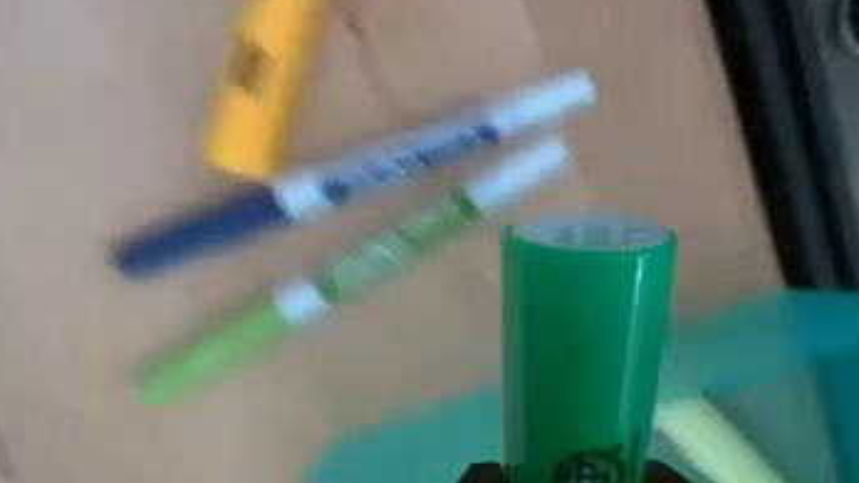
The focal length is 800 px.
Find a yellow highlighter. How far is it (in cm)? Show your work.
Location: (280, 16)
Edge pixels: (239, 26), (310, 47)
Apparent size = sqrt((310 - 239)**2 + (47 - 26)**2) = 74 px
Real size ~ 1.8 cm
Distance from the camera = focal length * real size / apparent size = 800 * 1.8 / 74 = 19.5 cm
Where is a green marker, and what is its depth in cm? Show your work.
Location: (308, 295)
Edge pixels: (141, 398), (564, 145)
Apparent size = sqrt((564 - 141)**2 + (398 - 145)**2) = 493 px
Real size ~ 14.0 cm
Distance from the camera = focal length * real size / apparent size = 800 * 14.0 / 493 = 22.7 cm
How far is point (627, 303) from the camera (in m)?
0.079
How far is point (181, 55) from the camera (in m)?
0.208
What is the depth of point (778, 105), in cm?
23.7
